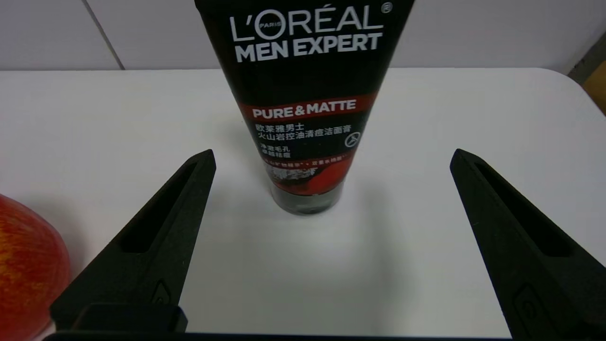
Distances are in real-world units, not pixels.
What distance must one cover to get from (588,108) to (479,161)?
260 millimetres

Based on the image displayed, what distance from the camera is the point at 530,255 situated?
72 millimetres

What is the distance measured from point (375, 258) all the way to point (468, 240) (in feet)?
0.205

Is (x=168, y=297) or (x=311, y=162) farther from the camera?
(x=311, y=162)

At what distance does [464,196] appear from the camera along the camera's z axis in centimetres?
10.5

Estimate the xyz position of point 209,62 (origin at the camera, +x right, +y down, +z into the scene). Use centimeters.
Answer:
(-8.7, -10.0, 27.7)

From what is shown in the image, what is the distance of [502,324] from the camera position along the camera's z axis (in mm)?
167

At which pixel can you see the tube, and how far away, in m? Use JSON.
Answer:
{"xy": [303, 95], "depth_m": 0.116}

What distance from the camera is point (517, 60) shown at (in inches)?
10.82

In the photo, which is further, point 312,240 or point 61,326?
point 312,240

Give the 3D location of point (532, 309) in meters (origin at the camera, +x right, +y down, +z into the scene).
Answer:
(0.052, 0.032, 0.070)

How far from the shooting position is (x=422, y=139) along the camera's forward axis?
9.60 inches

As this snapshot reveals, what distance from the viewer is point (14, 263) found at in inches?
4.97

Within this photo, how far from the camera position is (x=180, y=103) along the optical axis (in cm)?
26.3

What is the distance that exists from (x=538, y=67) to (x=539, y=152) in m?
0.098

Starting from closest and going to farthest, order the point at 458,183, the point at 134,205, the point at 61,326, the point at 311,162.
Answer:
the point at 61,326 < the point at 458,183 < the point at 311,162 < the point at 134,205

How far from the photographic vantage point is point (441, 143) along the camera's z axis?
0.242 m

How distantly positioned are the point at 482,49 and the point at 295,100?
9.00 inches
